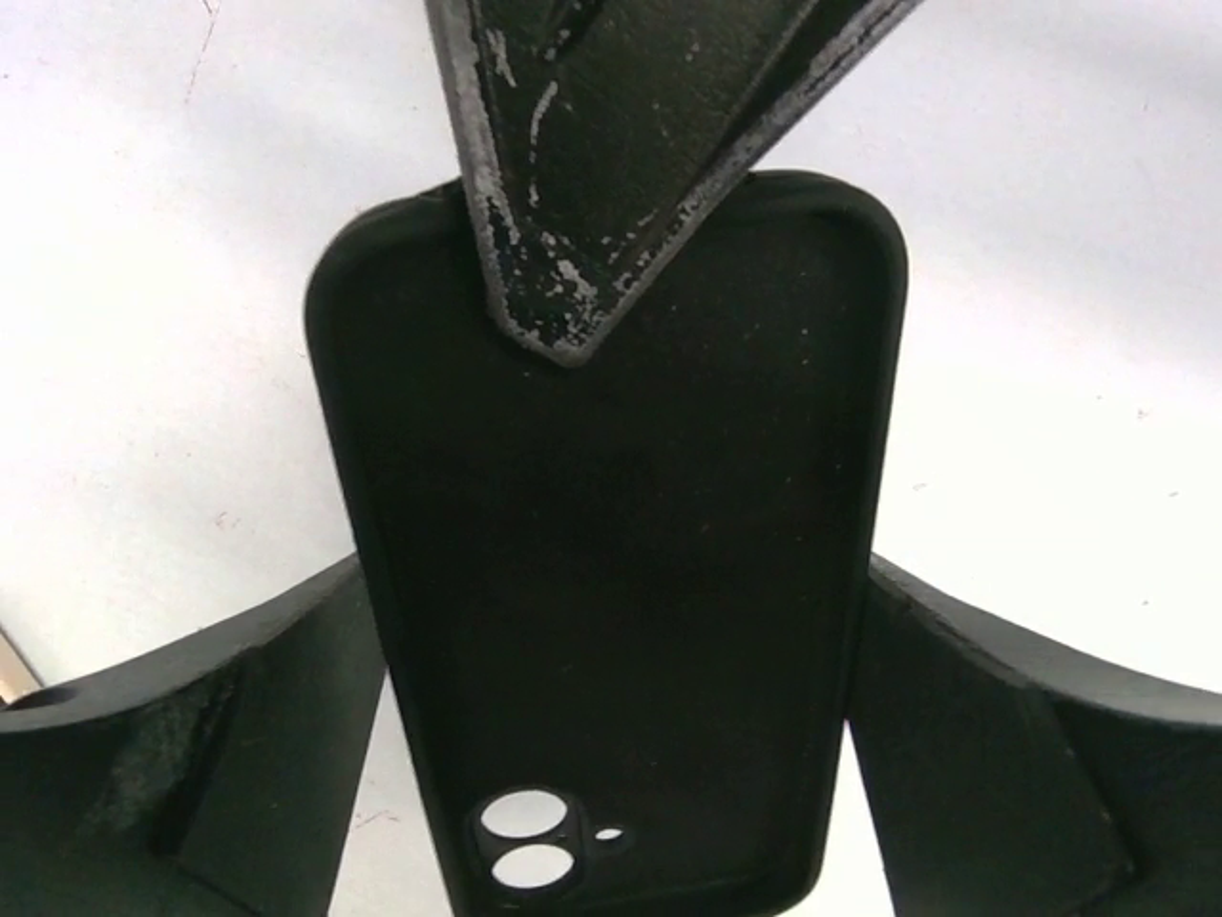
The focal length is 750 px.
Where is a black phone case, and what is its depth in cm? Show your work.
Position in the image: (617, 549)
Edge pixels: (358, 544), (869, 544)
Apparent size = 869 - 358 = 511 px
Physical size ≈ 7.3 cm
Distance = focal length · physical size / apparent size = 750 · 7.3 / 511 = 10.7 cm
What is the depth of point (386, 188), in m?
0.23
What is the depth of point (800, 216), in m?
0.09
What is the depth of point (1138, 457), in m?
0.21
